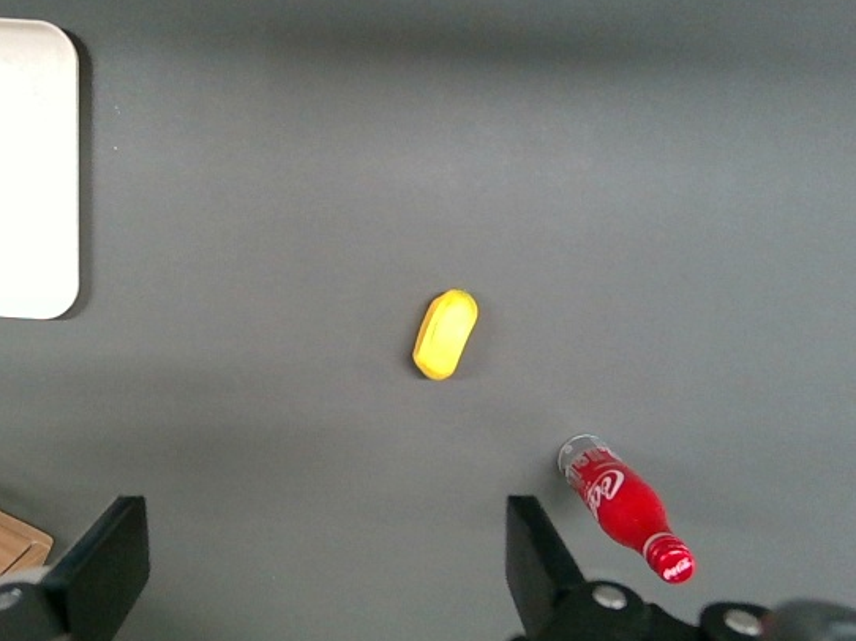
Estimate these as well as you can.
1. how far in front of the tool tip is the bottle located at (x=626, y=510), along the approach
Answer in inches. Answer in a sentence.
For the fingertips to be even with the bottle located at (x=626, y=510), the arm must advance 11.7 in.
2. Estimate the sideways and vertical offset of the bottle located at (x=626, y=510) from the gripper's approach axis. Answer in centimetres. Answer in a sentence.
Aligning the claw with the bottle located at (x=626, y=510) in the tool frame takes 21.5 cm to the right and 14.9 cm down.
